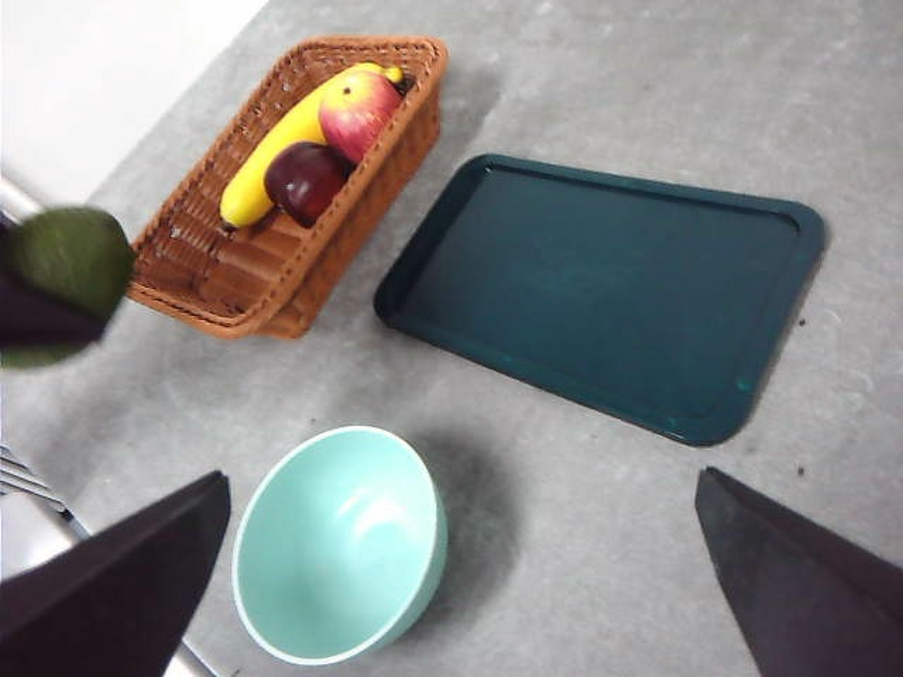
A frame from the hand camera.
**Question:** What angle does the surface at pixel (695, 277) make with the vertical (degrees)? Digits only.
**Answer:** 89

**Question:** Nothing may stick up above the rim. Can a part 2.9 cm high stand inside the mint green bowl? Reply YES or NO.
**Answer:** YES

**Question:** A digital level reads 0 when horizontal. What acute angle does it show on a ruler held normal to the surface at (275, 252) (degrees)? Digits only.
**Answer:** 88

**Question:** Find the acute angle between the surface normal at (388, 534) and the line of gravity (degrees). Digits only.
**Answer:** 4

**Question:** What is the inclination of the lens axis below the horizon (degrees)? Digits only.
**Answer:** 51

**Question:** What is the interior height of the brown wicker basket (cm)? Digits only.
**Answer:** 5.3

